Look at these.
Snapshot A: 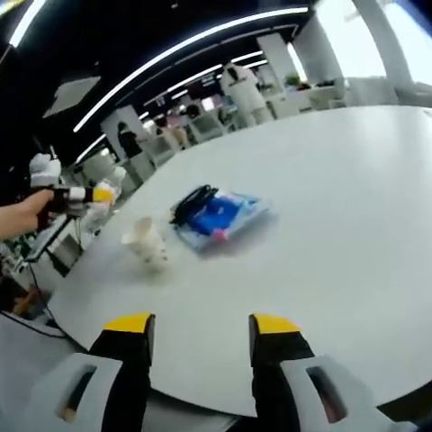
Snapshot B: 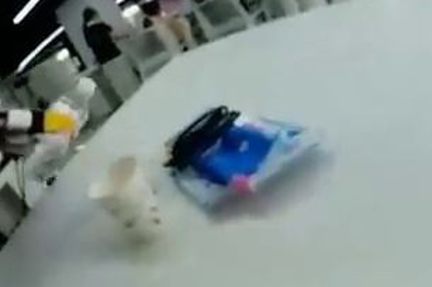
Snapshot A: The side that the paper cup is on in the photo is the left.
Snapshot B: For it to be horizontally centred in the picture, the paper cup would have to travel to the right.
